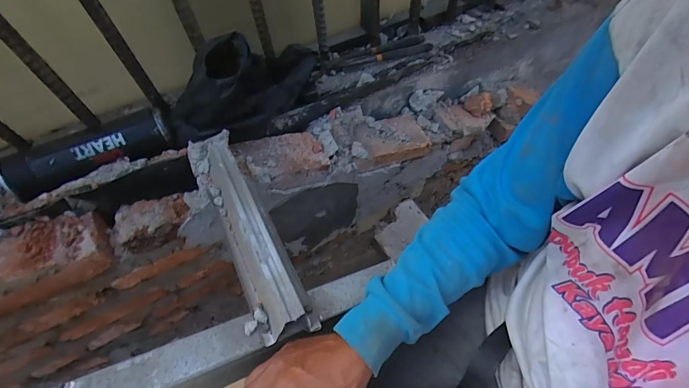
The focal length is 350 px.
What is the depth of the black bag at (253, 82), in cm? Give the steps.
Edge pixels: (176, 143), (317, 55)
Real span ≈ 25.3 cm
Span in pixels = √((317 − 176)² + (143 − 55)²) = 166 px
Depth = focal length × real span / span in pixels = 350 × 25.3 / 166 = 53.3 cm
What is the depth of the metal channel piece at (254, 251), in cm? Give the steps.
Edge pixels: (190, 145), (282, 332)
Real span ≈ 26.5 cm
Span in pixels = √((282 − 190)² + (332 − 145)²) = 208 px
Depth = focal length × real span / span in pixels = 350 × 26.5 / 208 = 44.6 cm
